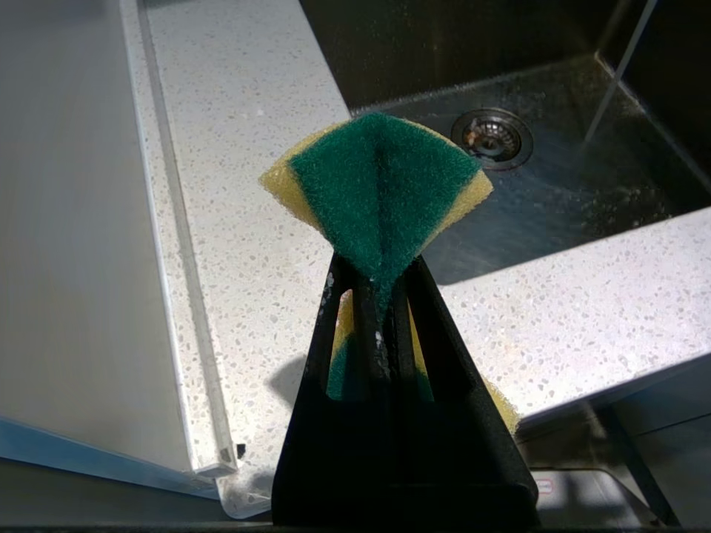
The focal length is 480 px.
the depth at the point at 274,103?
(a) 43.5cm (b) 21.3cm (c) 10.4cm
(a)
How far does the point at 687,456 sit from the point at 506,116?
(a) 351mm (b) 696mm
(b)
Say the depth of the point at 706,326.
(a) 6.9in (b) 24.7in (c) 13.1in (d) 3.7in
(c)
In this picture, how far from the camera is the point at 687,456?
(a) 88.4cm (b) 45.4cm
(a)
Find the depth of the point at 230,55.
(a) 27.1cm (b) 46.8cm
(b)
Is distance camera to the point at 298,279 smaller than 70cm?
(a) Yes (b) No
(a)
